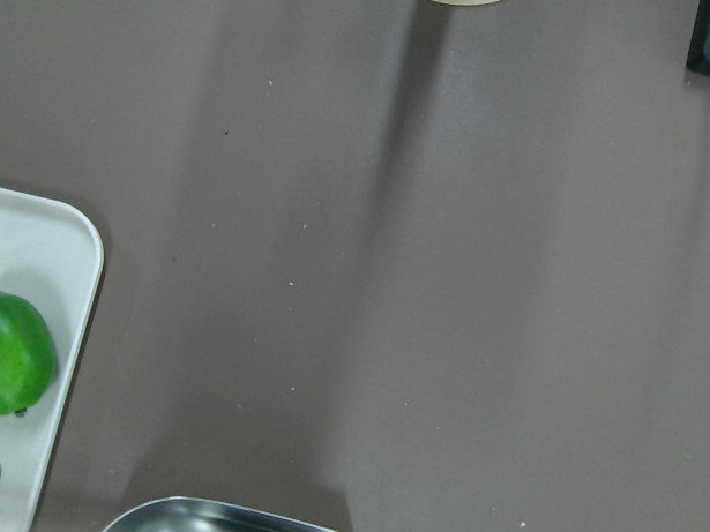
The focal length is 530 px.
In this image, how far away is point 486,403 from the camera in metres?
0.330

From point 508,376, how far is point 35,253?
11.96 inches

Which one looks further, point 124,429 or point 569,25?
point 569,25

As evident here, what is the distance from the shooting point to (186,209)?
1.112 feet

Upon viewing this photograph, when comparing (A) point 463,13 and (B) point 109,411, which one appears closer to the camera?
(B) point 109,411

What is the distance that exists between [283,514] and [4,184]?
27.1 cm

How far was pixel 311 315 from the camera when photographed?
0.334 metres

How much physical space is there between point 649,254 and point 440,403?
0.163 meters

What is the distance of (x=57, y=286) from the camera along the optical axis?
33.1cm

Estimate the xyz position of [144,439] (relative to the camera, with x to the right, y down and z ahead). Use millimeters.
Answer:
(-129, 106, 328)

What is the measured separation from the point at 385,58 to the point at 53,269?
0.813ft

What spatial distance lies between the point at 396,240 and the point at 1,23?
29.3cm

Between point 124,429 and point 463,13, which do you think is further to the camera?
point 463,13

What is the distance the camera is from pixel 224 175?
1.118 feet

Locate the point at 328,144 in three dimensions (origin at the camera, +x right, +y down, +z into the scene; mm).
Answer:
(-17, -78, 343)

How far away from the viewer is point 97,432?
12.90 inches

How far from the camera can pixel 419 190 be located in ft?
1.117

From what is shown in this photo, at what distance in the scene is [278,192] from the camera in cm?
34.0

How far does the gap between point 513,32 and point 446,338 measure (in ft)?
0.671

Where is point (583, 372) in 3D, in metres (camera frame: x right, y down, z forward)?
(0.143, 0.066, 0.332)

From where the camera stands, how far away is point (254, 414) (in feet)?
1.080
